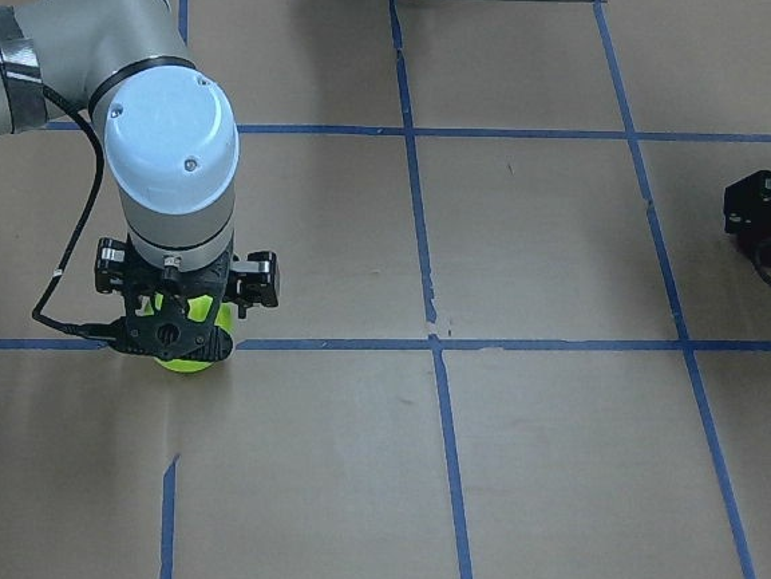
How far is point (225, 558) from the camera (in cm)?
76.4
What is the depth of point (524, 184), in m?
0.956
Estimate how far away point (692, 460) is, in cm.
82.4
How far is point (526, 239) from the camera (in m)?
0.928
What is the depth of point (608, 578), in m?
0.769
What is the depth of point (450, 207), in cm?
94.0
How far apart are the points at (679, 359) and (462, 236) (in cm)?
22.7
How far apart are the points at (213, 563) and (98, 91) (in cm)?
41.3
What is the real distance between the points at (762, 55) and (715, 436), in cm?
46.6
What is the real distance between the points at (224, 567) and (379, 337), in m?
0.247
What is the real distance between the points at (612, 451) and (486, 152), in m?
0.322
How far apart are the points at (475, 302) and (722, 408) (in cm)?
23.5
